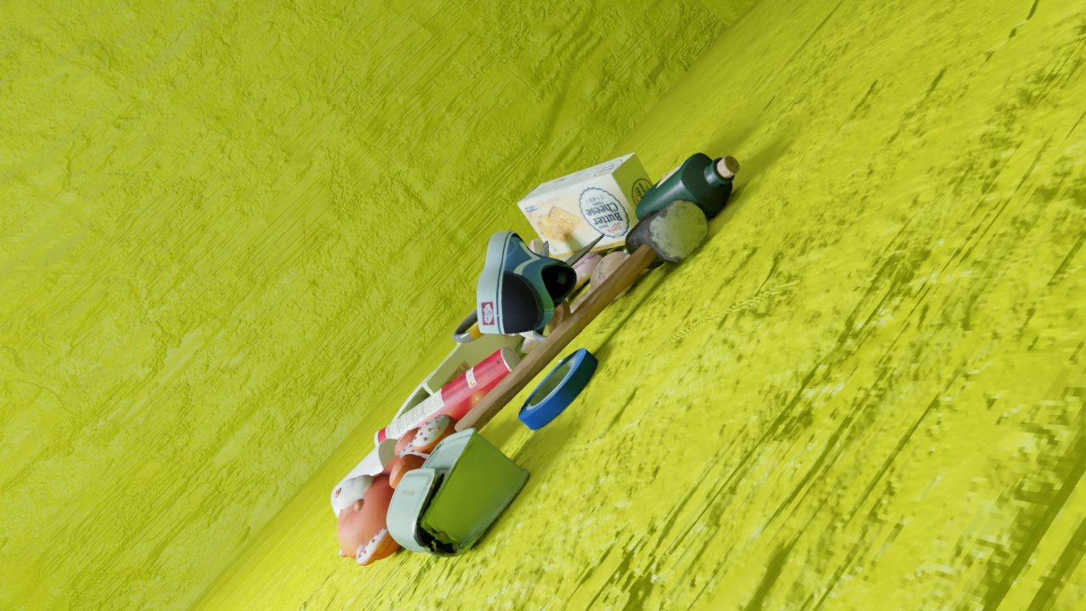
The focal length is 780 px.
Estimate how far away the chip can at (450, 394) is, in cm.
99.9
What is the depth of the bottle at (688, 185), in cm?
84.8
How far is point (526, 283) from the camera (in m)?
0.810
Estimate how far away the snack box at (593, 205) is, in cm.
106.6
